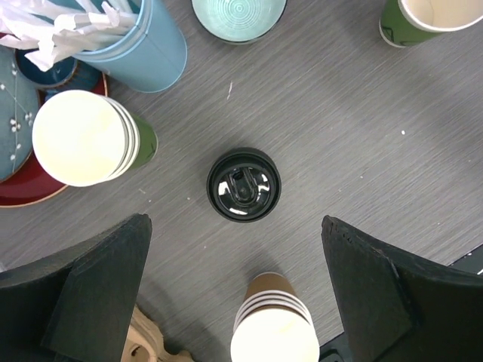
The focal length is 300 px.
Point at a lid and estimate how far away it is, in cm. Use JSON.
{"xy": [244, 185], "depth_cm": 34.1}
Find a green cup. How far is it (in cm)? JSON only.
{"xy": [410, 23], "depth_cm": 28.4}
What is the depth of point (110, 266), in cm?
10.3
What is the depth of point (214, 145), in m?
0.410
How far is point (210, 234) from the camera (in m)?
0.421
